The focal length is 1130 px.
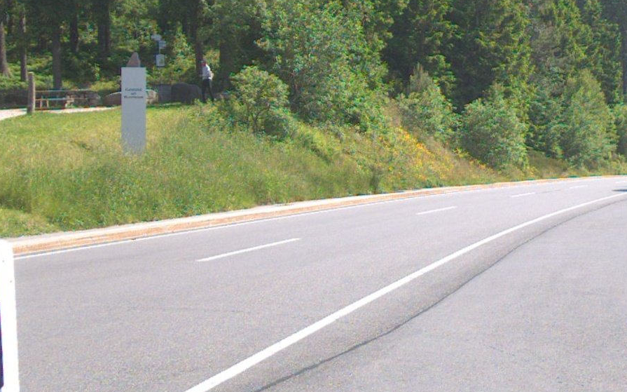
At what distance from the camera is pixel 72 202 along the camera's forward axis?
25.3 m

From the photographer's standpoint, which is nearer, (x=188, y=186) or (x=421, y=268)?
(x=421, y=268)

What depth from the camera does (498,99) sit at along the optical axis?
65149 millimetres

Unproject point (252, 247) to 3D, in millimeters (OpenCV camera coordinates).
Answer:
(-927, 760, 17823)

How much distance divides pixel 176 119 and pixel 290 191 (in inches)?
234

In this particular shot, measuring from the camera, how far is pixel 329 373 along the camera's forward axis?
302 inches

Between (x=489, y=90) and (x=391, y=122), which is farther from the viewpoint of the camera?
(x=489, y=90)

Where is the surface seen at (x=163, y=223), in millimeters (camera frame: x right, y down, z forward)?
(-3349, 568, 26190)

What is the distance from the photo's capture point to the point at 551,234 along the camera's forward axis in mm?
18804

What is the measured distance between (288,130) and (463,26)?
3420 centimetres

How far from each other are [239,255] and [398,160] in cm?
3291

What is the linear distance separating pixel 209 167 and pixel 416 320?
78.1 feet

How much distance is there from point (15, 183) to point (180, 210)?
5.71 m

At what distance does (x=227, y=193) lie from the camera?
108 ft

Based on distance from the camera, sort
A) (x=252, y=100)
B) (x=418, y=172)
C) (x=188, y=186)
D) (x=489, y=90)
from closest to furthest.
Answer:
(x=188, y=186)
(x=252, y=100)
(x=418, y=172)
(x=489, y=90)

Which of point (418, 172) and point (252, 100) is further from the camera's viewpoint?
point (418, 172)

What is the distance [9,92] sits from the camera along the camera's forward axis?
213ft

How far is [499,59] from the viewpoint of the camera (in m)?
72.8

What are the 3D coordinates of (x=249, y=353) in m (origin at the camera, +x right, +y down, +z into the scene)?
(-0.47, 1.10, 8.51)

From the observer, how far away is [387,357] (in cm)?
809

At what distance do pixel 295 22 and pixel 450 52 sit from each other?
29.4 m

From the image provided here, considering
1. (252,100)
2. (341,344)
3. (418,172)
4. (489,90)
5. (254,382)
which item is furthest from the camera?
(489,90)

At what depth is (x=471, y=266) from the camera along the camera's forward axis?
13996 millimetres
